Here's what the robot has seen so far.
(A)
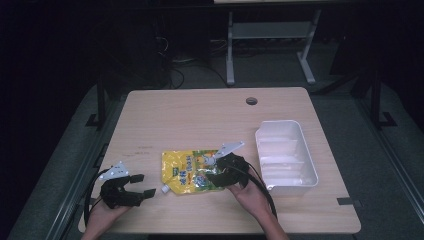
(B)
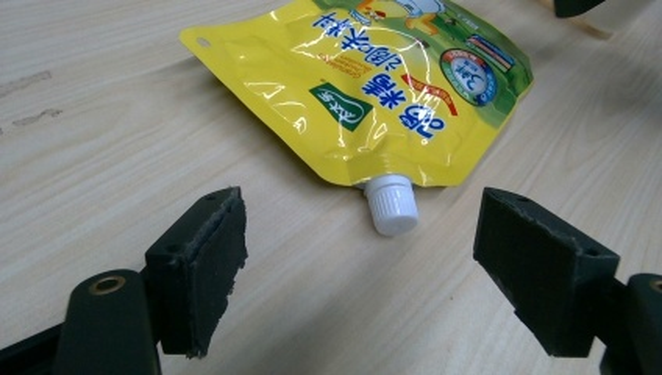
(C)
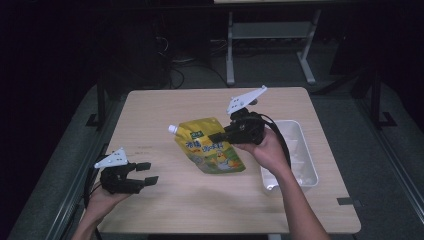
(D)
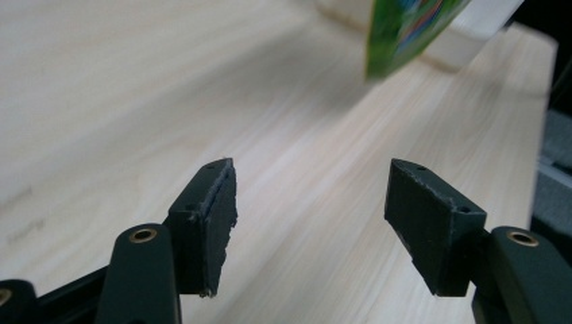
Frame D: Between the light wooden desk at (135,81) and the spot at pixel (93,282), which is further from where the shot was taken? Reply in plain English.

The light wooden desk at (135,81) is the more distant one.

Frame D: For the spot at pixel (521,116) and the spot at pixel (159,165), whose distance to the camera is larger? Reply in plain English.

Farther: the spot at pixel (521,116)

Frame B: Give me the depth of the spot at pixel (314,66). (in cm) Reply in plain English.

19.4 cm from the camera.

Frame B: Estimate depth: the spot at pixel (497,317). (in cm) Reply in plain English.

14.9 cm.

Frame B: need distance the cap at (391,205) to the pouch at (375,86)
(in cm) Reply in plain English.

My estimate is 7.5 cm.

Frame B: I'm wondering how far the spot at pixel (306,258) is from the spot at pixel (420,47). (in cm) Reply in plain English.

Just about 14.4 cm.

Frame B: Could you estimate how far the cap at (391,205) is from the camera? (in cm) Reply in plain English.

Roughly 14.6 cm from the viewpoint.

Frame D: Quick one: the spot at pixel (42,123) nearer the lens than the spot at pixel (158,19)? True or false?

true

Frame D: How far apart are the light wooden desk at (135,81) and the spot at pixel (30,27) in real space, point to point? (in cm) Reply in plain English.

About 13.1 cm, straight-line.

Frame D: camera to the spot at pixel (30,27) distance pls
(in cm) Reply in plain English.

Estimated at 28.3 cm.

